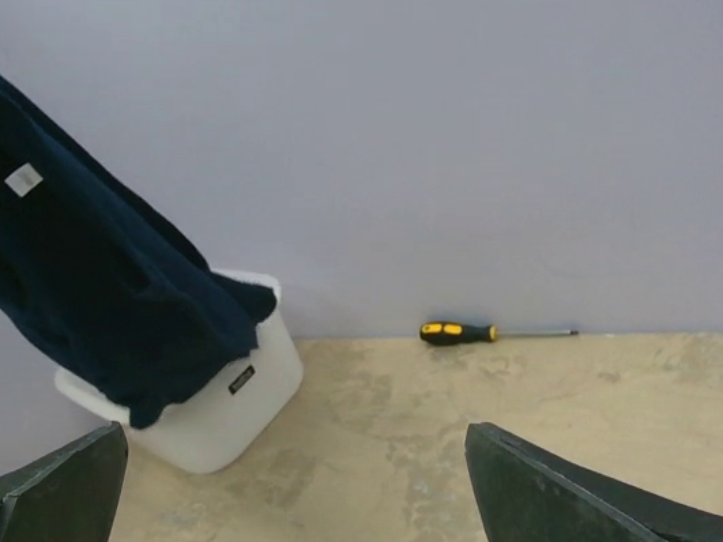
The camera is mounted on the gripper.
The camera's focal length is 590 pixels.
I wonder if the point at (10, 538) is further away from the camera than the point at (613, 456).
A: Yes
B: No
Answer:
B
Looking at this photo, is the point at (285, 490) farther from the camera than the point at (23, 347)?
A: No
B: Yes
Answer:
A
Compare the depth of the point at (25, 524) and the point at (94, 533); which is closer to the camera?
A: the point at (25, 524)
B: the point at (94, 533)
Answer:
A
